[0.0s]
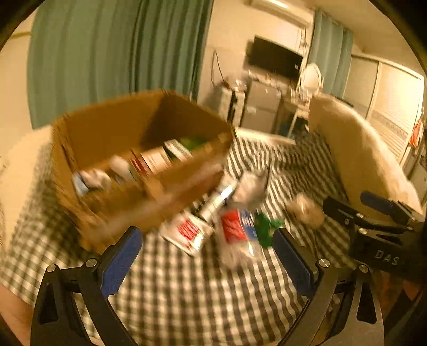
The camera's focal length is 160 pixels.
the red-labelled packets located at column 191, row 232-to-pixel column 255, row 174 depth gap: 10.2 centimeters
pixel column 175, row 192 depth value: 21.1 centimeters
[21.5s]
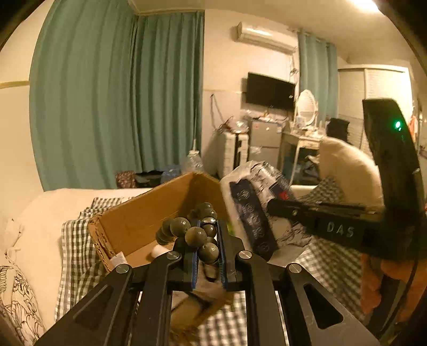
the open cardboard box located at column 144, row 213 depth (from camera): 31.7 centimeters
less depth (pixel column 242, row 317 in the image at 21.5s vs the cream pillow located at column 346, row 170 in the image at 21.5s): pixel column 242, row 317 in the image at 21.5s
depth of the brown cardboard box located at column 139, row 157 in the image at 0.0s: 25.8 centimeters
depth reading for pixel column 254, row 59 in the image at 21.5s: 164.7 centimeters
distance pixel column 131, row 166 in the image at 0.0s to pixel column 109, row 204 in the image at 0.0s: 13.3 centimeters
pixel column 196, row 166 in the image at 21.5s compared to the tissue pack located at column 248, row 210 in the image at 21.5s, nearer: the tissue pack located at column 248, row 210 in the image at 21.5s
